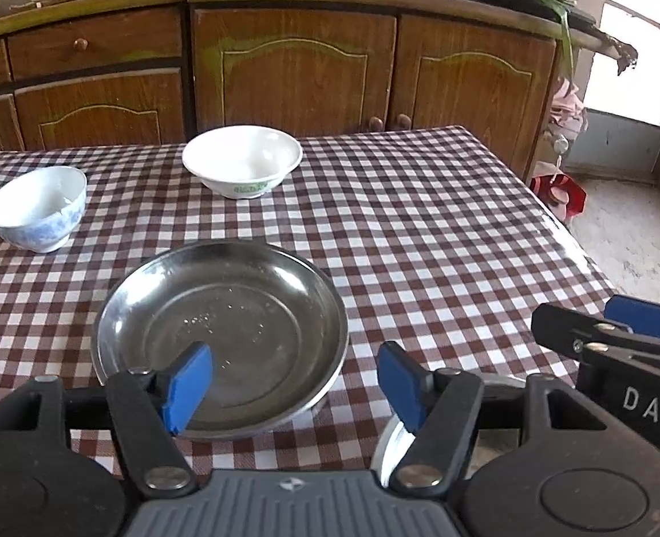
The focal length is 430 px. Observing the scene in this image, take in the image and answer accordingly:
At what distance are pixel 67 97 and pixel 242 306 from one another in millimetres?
632

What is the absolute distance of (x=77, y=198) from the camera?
0.39m

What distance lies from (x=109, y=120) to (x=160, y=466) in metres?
0.84

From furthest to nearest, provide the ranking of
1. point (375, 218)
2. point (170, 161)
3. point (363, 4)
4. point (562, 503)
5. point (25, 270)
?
point (363, 4) → point (170, 161) → point (375, 218) → point (25, 270) → point (562, 503)

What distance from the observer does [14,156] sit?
0.58 m

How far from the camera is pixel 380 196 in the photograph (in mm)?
560

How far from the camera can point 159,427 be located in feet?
0.24

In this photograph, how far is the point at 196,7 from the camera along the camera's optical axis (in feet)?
2.01

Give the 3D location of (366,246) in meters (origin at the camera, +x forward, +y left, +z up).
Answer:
(0.478, -0.041, 0.024)

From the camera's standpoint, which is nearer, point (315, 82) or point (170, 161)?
point (170, 161)

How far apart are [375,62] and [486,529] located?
2.621 feet

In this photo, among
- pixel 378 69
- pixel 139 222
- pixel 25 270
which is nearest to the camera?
pixel 25 270

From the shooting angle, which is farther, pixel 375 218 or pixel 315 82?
pixel 315 82

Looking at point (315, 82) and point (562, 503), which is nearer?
point (562, 503)

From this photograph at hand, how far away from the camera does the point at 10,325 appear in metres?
0.33

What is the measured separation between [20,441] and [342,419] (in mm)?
275

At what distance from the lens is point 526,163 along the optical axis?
36.13 inches

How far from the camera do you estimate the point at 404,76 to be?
752mm

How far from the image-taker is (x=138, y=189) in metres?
0.52

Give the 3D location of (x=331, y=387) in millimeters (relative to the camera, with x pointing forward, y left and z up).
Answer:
(334, -2, -95)

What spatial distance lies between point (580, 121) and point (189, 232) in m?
1.12

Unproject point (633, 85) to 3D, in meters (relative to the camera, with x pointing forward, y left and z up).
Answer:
(1.520, -1.477, 0.841)

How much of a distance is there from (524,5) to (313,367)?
0.83 m
